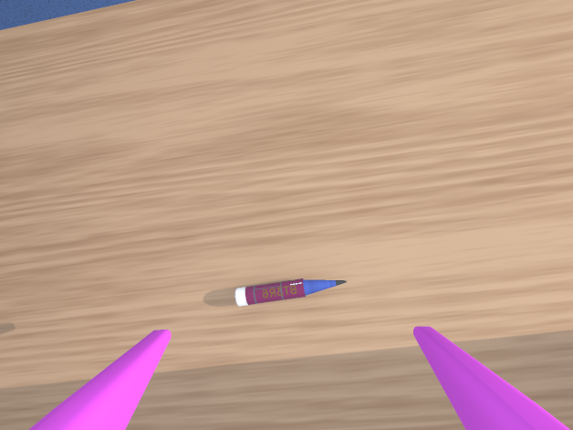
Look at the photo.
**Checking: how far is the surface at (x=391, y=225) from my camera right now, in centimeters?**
25.0 centimeters

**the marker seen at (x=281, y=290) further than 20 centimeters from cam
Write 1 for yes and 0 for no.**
1

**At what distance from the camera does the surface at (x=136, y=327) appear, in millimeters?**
263 millimeters

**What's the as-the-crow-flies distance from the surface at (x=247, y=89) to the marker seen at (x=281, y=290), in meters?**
0.172 meters

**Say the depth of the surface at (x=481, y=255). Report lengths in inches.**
9.5 inches

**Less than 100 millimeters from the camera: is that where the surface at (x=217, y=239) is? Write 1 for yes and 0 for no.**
0

